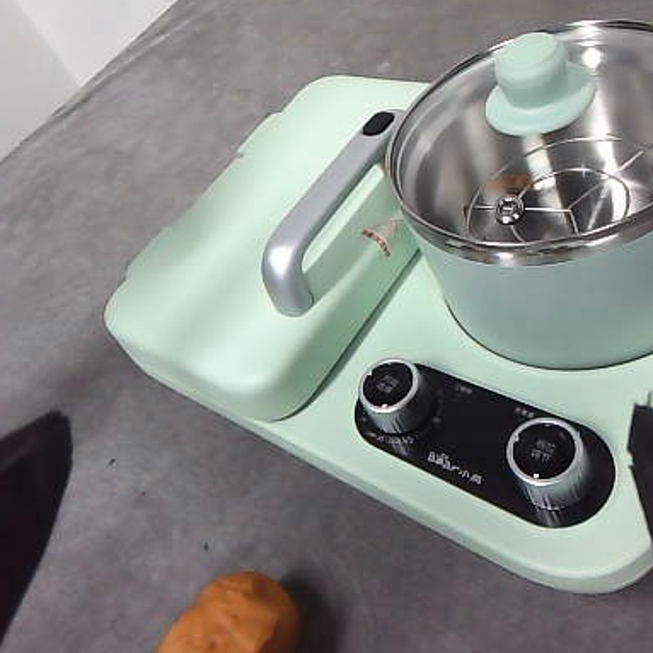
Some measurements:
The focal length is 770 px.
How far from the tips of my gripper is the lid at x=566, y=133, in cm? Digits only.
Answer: 27.0
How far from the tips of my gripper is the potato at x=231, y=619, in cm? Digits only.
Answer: 28.4
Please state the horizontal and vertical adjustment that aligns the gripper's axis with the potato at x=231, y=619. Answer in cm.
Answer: left by 5.6; down by 22.0
